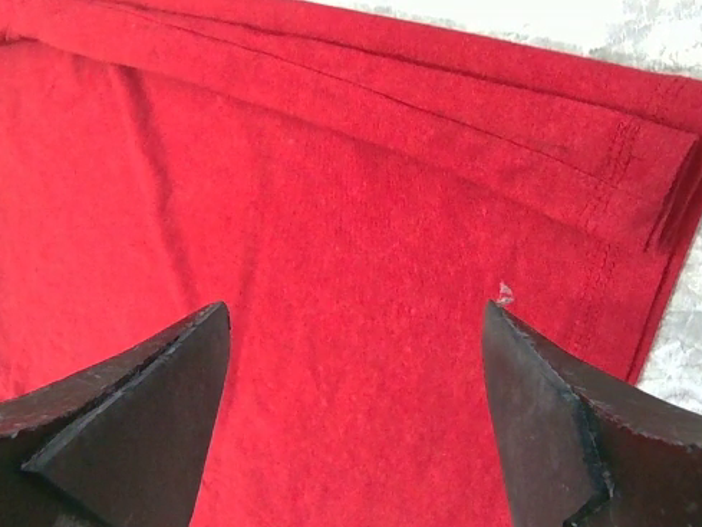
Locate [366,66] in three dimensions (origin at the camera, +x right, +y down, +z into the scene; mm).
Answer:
(7, -88, 249)

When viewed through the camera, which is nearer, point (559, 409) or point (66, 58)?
point (559, 409)

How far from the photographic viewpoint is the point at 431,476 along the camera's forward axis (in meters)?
0.27

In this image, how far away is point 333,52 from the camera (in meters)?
0.26

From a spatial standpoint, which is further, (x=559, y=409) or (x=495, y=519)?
(x=495, y=519)

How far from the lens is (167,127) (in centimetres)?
34.4

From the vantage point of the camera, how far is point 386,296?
0.879 feet

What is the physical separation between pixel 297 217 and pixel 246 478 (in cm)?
16.3

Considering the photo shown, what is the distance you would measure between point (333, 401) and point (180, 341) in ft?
0.62

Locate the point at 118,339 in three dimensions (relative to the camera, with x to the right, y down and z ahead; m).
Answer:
(-0.162, 0.053, 0.400)

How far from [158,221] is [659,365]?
28.5cm

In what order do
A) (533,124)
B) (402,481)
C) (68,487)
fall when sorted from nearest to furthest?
1. (68,487)
2. (533,124)
3. (402,481)

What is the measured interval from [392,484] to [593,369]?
204mm

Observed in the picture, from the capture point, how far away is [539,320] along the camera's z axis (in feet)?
0.75

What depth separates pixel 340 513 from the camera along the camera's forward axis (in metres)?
0.30

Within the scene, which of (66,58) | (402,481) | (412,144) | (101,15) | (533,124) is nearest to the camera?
(533,124)

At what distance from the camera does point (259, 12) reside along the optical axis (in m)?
0.29

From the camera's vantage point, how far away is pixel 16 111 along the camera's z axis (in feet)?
1.45

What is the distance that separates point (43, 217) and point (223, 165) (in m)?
0.20

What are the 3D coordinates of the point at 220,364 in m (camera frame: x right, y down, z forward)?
(-0.033, 0.025, 0.144)

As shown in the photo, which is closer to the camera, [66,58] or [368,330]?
[368,330]

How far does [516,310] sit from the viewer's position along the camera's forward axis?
232 millimetres
